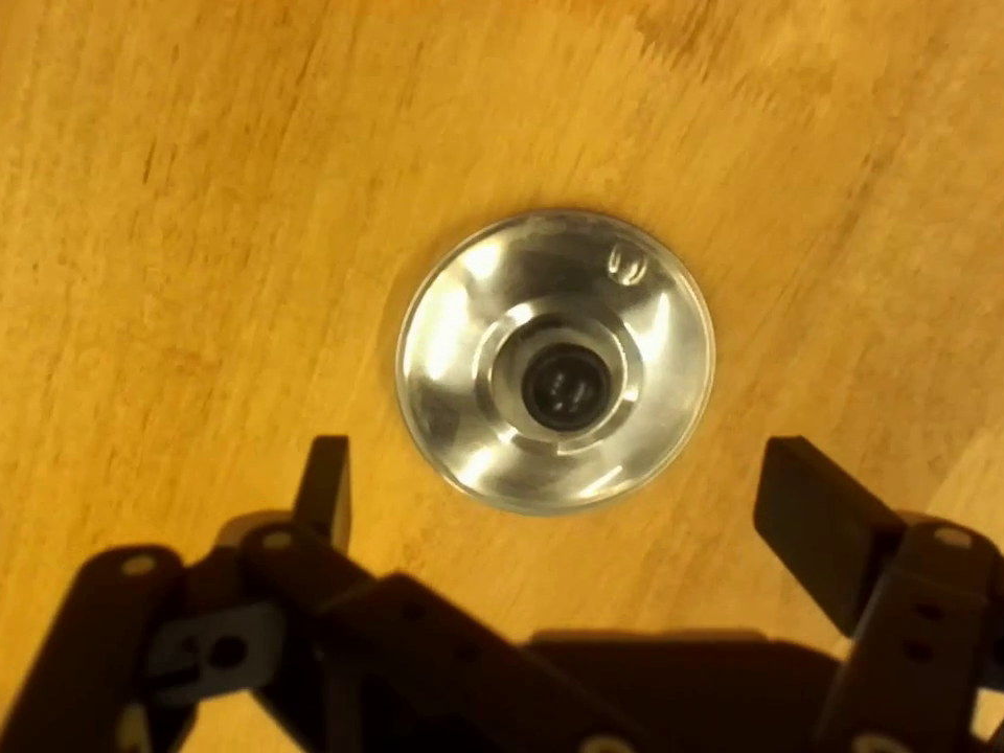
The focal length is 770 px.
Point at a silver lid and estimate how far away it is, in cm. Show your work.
Position in the image: (553, 361)
Endpoints: (406, 420), (703, 301)
Size in the image = sqrt((703 - 406)^2 + (420 - 301)^2) = 320 px
True size ≈ 9.4 cm
Distance = focal length * true size / size in the image = 770 * 9.4 / 320 = 22.6 cm
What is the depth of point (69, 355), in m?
0.238
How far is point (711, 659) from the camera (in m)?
0.093
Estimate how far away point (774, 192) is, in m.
0.222
